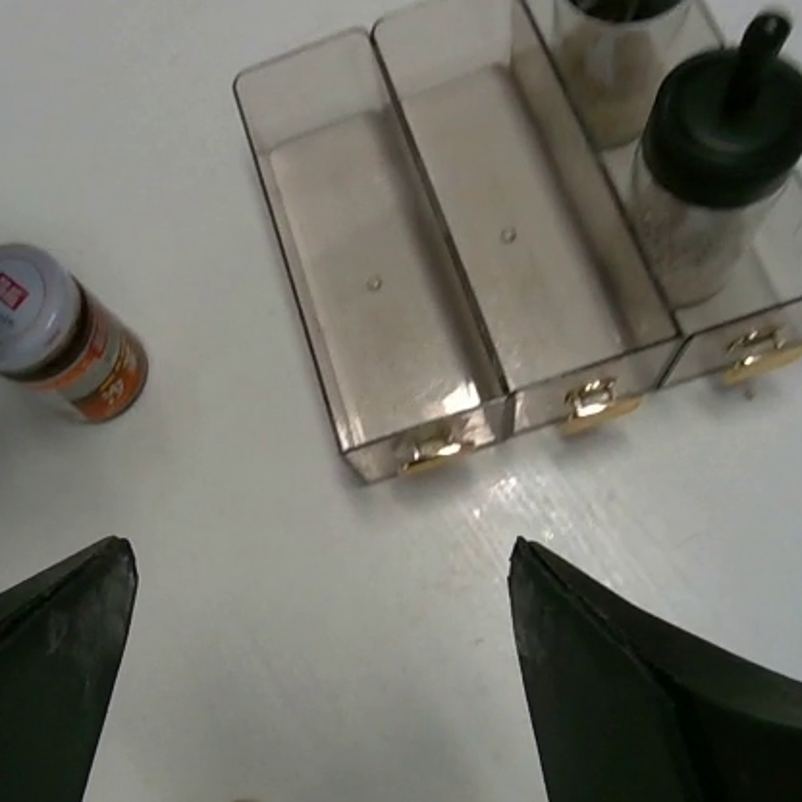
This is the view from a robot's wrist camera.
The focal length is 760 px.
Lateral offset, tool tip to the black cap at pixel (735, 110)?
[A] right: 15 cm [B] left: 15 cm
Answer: [A] right: 15 cm
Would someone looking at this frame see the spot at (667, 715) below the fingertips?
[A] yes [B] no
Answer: [A] yes
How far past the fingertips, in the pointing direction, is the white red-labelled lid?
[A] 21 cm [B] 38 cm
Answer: [A] 21 cm
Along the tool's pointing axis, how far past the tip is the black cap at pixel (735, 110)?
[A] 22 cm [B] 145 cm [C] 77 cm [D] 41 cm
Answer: [A] 22 cm
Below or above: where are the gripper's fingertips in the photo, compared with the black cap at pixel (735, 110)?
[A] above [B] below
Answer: [B] below
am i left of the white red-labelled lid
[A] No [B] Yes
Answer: [A] No
